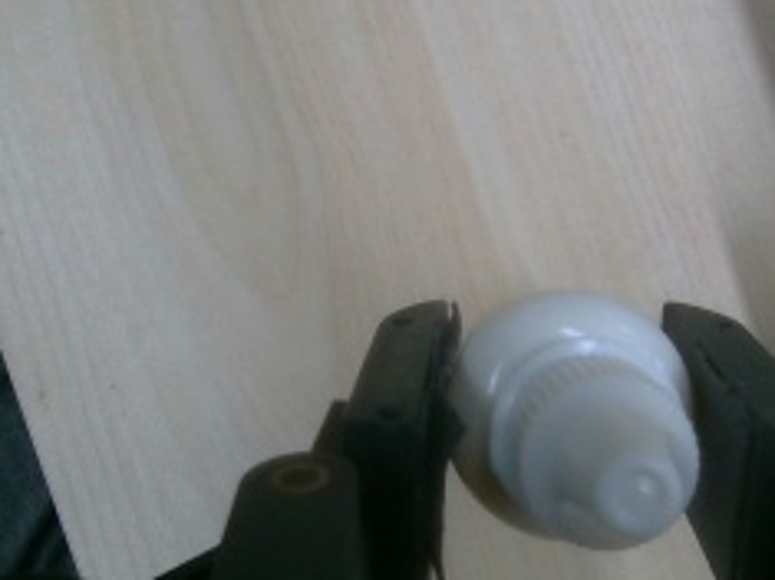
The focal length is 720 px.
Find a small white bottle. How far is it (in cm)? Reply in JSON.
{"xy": [568, 390], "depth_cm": 7.7}
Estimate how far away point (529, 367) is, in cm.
8.4
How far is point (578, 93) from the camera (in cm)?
15.5
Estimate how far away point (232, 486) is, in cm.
15.7
